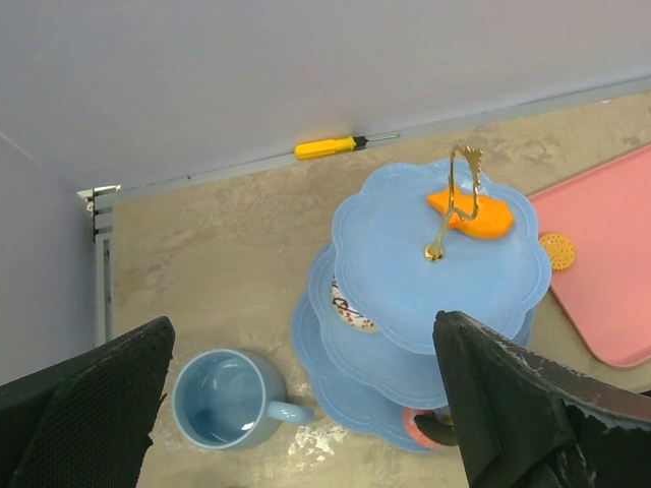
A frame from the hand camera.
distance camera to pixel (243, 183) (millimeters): 592
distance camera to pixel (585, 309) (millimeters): 492
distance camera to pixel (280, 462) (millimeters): 461
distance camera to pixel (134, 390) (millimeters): 118
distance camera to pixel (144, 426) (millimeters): 124
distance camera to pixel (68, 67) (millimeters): 439
